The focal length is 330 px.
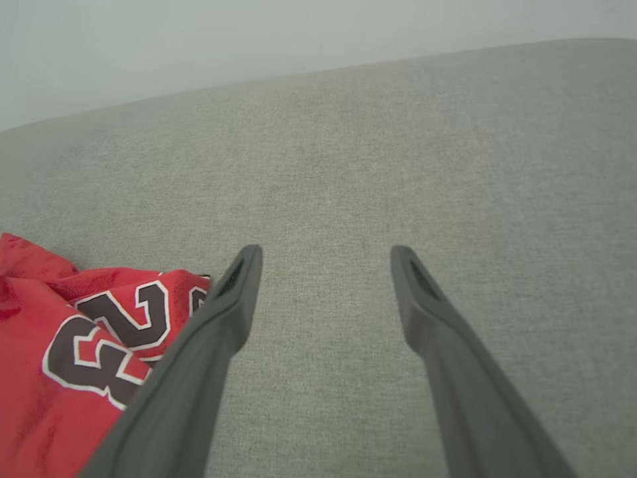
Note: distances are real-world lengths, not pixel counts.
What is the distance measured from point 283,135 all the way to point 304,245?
0.14 metres

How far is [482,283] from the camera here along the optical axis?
0.20m

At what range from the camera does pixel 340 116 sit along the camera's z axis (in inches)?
12.73

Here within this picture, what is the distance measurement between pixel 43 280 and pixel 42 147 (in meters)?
0.30

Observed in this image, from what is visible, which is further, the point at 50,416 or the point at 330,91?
the point at 330,91

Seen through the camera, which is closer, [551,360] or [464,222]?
[551,360]

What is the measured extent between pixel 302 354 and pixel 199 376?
13.4 centimetres

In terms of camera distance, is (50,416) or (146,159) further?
(146,159)

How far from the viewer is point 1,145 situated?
0.48 metres

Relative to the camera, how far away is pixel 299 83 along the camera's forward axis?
15.74 inches

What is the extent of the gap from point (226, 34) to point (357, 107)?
14.02 inches

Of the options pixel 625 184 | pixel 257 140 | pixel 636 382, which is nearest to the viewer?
pixel 636 382

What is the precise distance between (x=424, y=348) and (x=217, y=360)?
0.161 ft

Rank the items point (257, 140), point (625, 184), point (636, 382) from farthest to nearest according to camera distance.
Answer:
point (257, 140)
point (625, 184)
point (636, 382)

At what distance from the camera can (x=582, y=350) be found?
6.59 inches

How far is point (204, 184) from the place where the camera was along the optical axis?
29.4 cm

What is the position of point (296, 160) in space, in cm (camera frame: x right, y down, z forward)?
(-1.9, -7.0, 29.0)

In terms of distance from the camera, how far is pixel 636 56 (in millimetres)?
324

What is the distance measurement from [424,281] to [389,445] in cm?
11.7

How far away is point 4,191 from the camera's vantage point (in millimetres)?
367

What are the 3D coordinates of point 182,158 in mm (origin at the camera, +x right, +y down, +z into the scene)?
(-137, -82, 328)

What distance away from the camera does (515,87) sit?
0.31 m

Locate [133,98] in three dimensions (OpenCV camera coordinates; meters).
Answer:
(-0.375, -0.285, 0.652)
